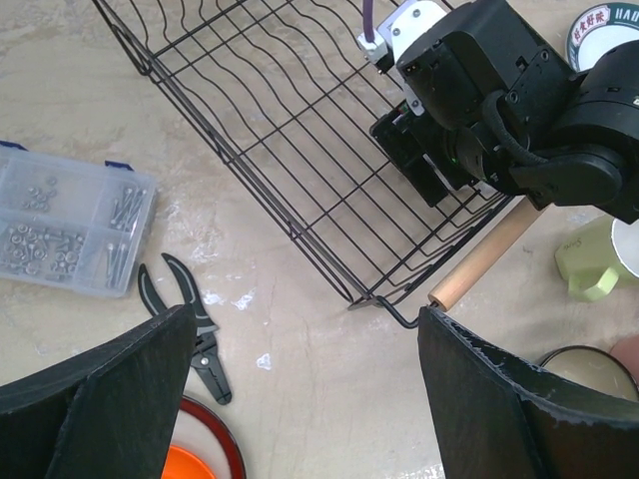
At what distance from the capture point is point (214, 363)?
1.499ft

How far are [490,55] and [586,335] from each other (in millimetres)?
419

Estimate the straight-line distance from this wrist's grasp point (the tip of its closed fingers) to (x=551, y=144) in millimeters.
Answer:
170

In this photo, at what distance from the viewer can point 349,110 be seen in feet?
1.805

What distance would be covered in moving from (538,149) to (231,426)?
389mm

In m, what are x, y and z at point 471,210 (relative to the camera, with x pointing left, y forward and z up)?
(-0.188, 0.529, 0.036)

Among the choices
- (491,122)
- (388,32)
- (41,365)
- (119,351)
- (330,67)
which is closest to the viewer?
(119,351)

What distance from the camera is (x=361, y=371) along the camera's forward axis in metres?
0.475

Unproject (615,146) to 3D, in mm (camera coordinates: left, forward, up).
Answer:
(-144, 205, 45)

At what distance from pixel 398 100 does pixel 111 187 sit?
362mm

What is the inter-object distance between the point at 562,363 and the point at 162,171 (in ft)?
1.632

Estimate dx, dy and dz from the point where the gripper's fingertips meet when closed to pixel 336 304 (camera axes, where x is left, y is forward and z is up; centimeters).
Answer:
(-2.5, 34.3, -4.9)

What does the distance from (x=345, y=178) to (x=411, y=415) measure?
11.14 inches

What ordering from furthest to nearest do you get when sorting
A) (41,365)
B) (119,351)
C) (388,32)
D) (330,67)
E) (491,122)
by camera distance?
(330,67) > (41,365) > (388,32) > (491,122) > (119,351)

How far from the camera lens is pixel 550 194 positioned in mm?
240

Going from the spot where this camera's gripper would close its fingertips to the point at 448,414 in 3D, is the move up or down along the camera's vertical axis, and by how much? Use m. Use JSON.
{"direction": "down", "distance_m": 0.020}

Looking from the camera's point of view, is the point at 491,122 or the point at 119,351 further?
the point at 491,122

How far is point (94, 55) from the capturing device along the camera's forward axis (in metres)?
0.542

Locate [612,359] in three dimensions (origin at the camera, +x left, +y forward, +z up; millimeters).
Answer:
(-303, 435, -124)

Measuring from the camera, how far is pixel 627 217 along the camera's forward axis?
0.763 feet

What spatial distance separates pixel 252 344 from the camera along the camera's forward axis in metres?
0.472

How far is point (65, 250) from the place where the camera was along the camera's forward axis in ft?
1.484

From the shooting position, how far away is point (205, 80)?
1.779ft

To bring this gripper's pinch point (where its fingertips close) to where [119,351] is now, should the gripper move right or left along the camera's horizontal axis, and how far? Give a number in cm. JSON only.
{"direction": "left", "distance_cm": 4.1}

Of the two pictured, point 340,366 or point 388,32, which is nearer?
point 388,32

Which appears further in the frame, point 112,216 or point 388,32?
point 112,216

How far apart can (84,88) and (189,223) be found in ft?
0.718
